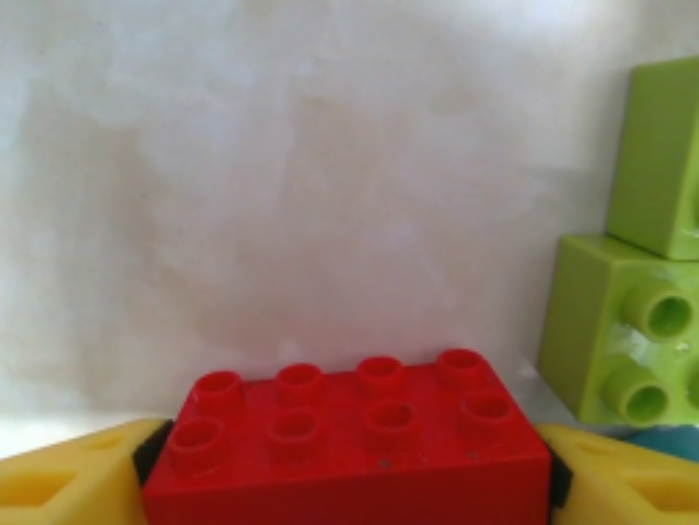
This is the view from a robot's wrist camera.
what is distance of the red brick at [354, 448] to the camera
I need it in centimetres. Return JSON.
{"result_cm": 7.5}
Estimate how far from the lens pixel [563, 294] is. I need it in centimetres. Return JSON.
{"result_cm": 9.5}
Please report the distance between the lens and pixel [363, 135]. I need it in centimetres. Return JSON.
{"result_cm": 8.9}
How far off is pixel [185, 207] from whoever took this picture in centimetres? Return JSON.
{"result_cm": 9.1}
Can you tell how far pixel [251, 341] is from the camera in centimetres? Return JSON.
{"result_cm": 9.9}
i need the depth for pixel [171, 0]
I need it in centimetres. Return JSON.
{"result_cm": 8.1}
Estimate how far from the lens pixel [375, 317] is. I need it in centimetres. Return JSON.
{"result_cm": 9.9}
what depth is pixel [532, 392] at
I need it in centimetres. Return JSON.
{"result_cm": 10.7}
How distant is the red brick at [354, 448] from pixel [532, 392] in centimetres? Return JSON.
{"result_cm": 5.1}
